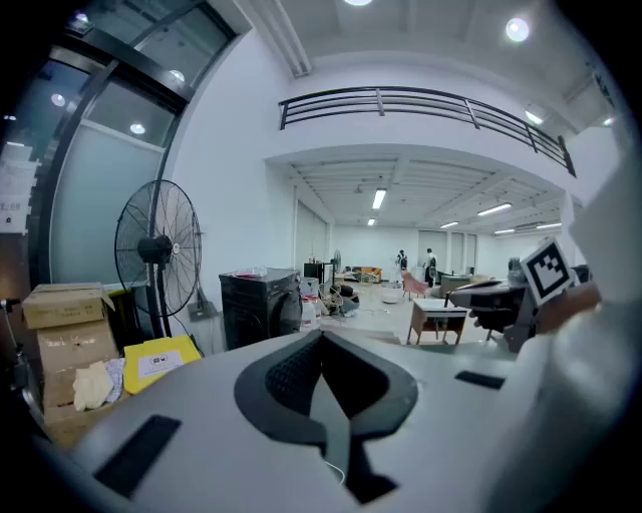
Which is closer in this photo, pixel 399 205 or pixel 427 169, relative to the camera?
pixel 427 169

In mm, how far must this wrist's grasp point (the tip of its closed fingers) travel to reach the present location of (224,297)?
1346

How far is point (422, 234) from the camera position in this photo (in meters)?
6.208

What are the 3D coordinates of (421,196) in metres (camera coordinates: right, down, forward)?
(2.782, -1.630, 3.559)

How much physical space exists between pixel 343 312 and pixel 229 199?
114.48 inches

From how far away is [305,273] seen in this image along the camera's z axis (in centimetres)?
372.7

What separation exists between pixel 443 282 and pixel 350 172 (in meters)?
4.399

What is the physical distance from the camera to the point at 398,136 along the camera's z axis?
4.780ft

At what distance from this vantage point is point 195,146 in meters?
0.954

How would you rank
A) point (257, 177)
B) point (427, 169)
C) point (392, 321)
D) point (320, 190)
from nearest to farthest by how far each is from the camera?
point (257, 177) < point (427, 169) < point (392, 321) < point (320, 190)

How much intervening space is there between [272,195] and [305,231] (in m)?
2.069

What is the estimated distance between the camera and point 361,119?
156.0cm

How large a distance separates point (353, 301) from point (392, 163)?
9.281 ft

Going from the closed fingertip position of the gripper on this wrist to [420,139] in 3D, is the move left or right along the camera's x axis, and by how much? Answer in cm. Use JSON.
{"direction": "right", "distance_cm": 122.5}

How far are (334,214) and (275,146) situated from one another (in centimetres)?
486.2

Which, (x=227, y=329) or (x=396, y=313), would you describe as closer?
(x=227, y=329)

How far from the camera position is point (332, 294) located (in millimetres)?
3216

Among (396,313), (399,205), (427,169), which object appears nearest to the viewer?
(427,169)

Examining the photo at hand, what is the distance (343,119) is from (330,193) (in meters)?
2.423

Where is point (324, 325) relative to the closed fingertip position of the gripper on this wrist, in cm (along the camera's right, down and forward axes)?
(6.7, 119.1, 247.4)

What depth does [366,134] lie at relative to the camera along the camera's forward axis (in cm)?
156.0

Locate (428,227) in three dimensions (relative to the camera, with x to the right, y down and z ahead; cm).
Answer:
(487.1, -126.8, 592.0)

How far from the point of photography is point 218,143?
118.4 cm

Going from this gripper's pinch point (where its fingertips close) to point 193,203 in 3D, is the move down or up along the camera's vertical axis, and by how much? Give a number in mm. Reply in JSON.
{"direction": "up", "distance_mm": 517}

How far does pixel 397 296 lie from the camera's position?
184.09 inches

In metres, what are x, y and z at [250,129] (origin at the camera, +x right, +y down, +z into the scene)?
(-0.936, -1.695, 1.573)

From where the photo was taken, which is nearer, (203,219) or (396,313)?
(203,219)
